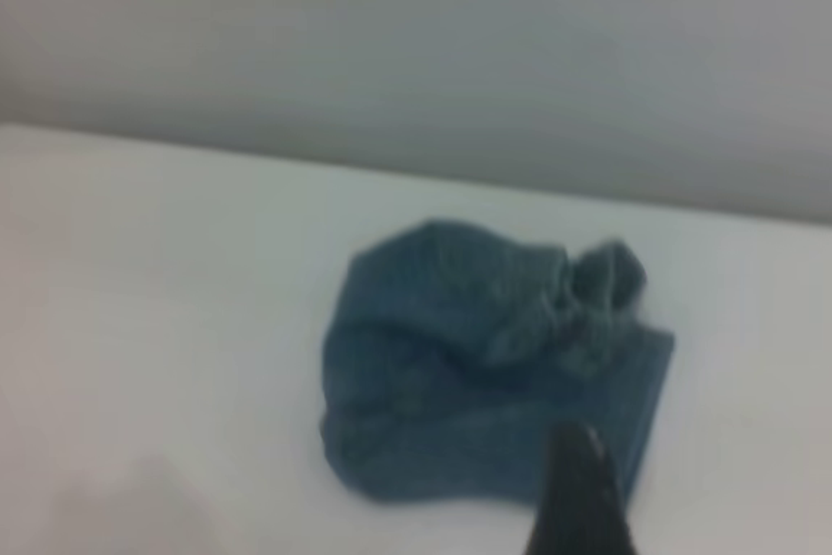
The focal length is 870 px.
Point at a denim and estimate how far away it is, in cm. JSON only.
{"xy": [470, 340], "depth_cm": 69.7}
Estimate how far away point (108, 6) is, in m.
1.018
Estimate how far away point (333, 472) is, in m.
0.695
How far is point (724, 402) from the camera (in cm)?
70.2
